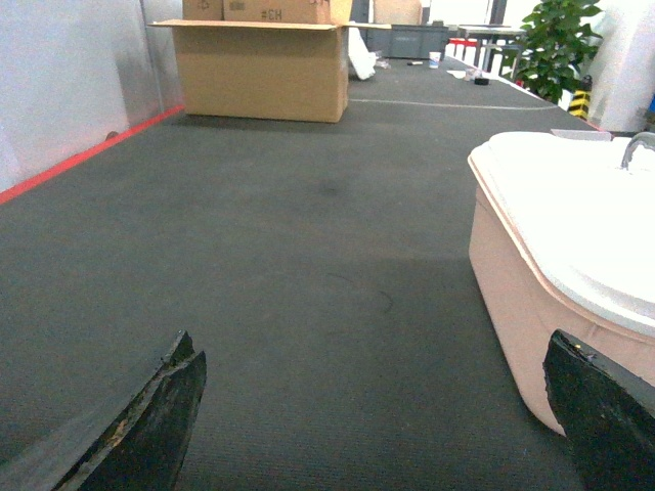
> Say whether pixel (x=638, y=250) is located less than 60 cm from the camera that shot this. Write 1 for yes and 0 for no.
1
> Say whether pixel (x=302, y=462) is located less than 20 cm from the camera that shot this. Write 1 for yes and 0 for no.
0
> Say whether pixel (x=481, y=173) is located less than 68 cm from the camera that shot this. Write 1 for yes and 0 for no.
1
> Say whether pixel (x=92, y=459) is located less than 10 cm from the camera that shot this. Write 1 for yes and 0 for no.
1
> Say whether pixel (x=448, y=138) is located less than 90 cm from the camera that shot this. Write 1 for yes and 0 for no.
0
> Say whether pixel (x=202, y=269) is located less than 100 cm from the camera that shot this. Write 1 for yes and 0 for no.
1
